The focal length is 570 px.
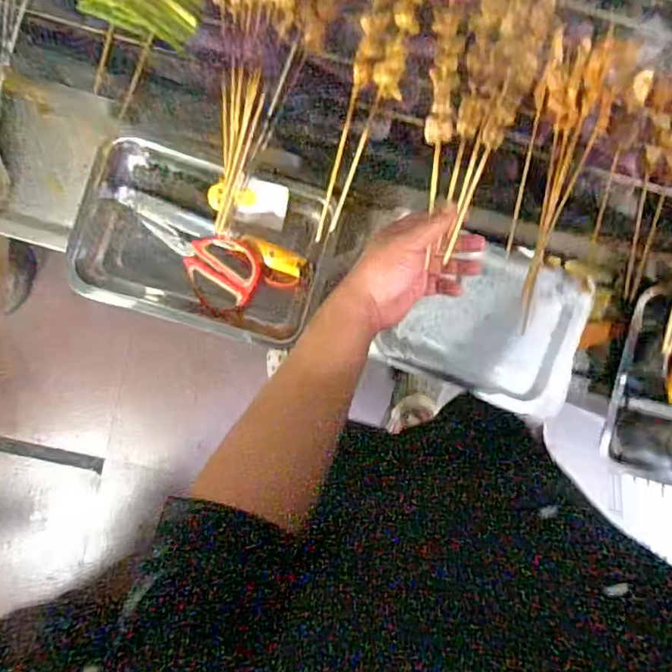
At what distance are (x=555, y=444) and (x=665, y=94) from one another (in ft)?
3.159

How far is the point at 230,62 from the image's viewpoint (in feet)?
1.771

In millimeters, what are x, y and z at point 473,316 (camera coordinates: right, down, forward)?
(183, -26, 752)

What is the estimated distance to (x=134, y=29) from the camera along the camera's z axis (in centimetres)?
53.1

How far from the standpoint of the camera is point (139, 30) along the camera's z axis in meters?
0.532

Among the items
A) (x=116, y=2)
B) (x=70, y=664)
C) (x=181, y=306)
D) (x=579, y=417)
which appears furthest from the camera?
(x=579, y=417)

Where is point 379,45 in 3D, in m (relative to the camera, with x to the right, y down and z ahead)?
(0.041, -0.275, 0.540)

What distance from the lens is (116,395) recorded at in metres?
1.567

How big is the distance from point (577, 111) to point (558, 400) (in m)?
0.371

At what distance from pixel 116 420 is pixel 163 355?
0.726 feet

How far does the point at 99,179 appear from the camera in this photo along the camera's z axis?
0.714m

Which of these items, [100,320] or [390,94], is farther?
[100,320]

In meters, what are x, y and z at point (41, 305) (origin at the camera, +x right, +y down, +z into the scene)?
(-0.752, -0.079, 1.443)

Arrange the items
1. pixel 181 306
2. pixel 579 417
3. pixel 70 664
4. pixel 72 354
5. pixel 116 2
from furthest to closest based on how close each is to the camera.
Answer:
pixel 72 354 > pixel 579 417 > pixel 181 306 > pixel 70 664 > pixel 116 2

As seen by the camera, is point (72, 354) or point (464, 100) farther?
point (72, 354)

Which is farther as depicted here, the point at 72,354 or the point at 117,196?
the point at 72,354

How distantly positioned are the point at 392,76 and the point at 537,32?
149mm

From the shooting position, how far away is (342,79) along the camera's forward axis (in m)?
0.547

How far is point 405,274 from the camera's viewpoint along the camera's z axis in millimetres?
537

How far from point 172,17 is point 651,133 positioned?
474mm

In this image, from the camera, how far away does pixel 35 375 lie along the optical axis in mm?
1494

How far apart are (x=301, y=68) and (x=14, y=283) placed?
43.78 inches

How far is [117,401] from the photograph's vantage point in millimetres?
1564
